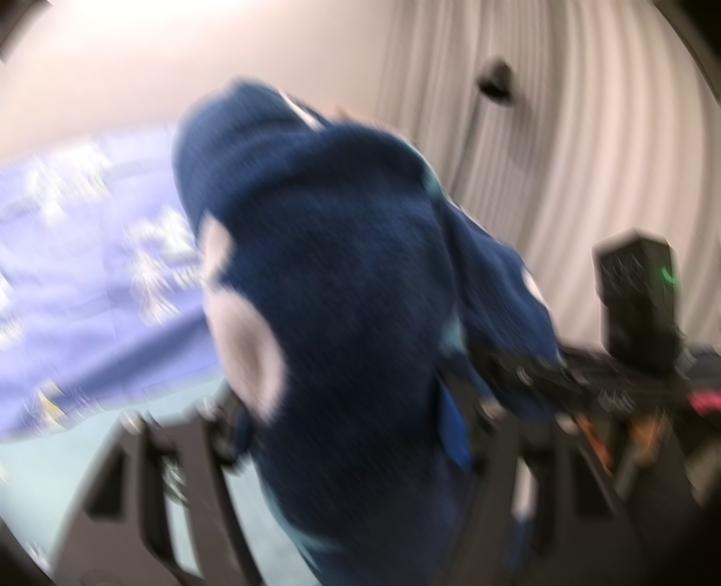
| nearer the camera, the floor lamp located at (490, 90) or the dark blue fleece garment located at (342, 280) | the dark blue fleece garment |
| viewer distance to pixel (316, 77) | 959 mm |
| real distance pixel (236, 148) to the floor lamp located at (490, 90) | 1024 mm |
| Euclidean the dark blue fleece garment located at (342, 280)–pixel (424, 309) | 27 mm |
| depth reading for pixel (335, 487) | 76 mm |
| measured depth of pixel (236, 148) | 78 mm |
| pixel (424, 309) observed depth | 82 mm |
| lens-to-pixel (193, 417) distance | 66 mm |
